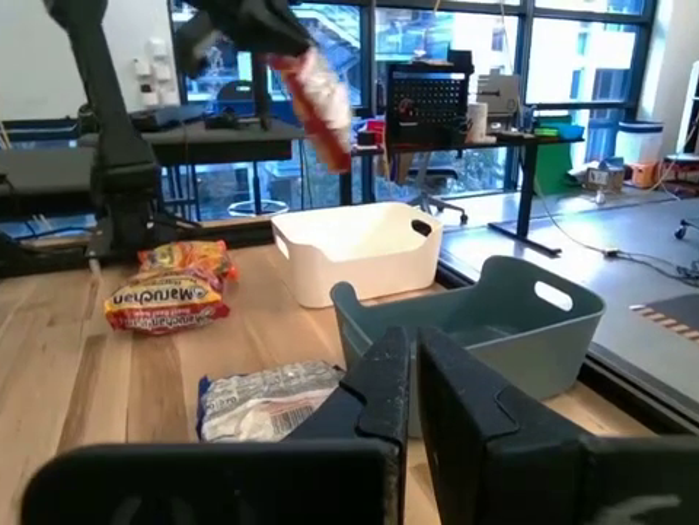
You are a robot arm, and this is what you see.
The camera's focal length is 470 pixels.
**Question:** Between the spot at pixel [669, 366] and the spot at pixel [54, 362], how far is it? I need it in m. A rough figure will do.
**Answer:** Straight-line distance, the spot at pixel [54, 362] to the spot at pixel [669, 366]: 2.1 m.

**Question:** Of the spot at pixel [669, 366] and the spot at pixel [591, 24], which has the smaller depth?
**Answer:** Between the spot at pixel [591, 24] and the spot at pixel [669, 366], the nearer to the camera turns out to be the spot at pixel [669, 366].

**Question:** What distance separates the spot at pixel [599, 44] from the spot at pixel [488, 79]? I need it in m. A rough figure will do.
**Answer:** The real-world distance between the spot at pixel [599, 44] and the spot at pixel [488, 79] is approximately 2.6 m.

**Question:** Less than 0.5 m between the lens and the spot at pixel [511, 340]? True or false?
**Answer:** true

